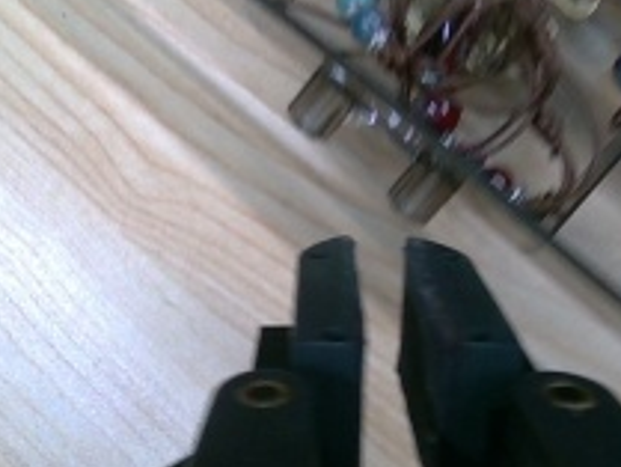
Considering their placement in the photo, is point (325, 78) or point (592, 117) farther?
point (592, 117)

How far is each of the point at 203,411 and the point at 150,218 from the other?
0.169 ft

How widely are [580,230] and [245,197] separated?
0.285 ft

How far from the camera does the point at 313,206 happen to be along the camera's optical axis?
0.550ft

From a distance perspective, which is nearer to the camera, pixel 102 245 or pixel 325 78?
pixel 325 78

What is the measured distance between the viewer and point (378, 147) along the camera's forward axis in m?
0.169

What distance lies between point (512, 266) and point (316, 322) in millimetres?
97

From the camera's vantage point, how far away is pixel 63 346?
16.6 centimetres

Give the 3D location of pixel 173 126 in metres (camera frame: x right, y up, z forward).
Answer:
(-0.036, 0.028, 0.171)

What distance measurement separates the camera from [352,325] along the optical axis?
8.1cm

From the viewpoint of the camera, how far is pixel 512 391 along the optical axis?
0.240ft

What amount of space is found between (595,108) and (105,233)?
0.429ft

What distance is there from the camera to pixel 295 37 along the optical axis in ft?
0.567

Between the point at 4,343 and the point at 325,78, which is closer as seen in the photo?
the point at 325,78

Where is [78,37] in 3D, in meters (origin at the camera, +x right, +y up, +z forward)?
(-0.061, 0.052, 0.175)

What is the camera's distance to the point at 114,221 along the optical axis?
0.556 ft

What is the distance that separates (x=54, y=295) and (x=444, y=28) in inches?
4.56

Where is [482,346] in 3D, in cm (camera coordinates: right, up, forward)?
(2.0, -1.3, 7.5)

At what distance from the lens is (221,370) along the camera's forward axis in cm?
16.4

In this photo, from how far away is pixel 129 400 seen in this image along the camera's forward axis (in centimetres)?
16.4

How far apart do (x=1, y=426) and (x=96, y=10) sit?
0.112m
